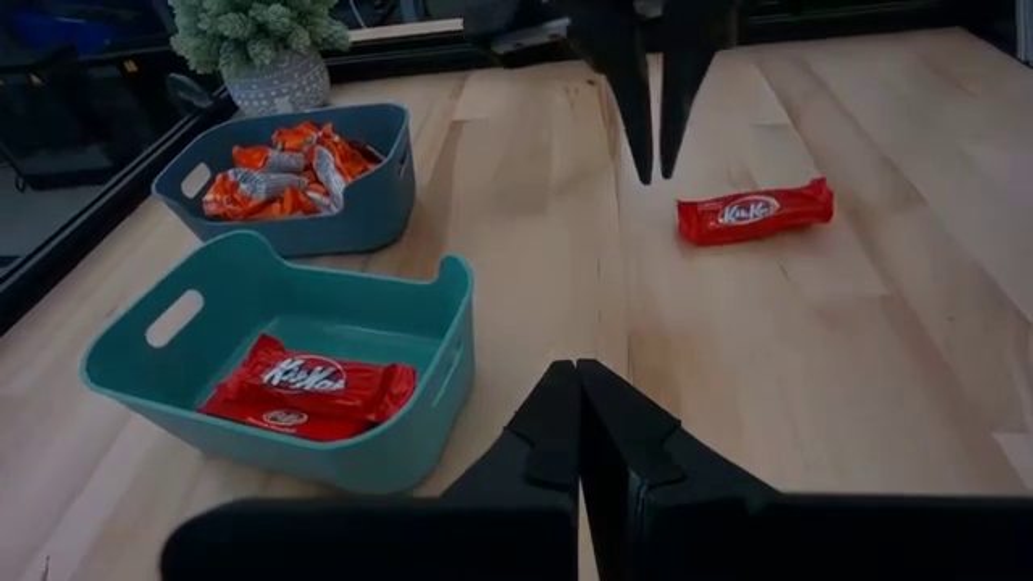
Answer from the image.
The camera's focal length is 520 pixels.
Suppose you trimmed away the right half of the picture. Would most of the red candy seen at (740, 217) remain? Format: JSON

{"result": "no"}

In a left-right mirrored copy of this photo, which side shows the red candy seen at (740, 217), right or left? Format: JSON

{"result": "left"}

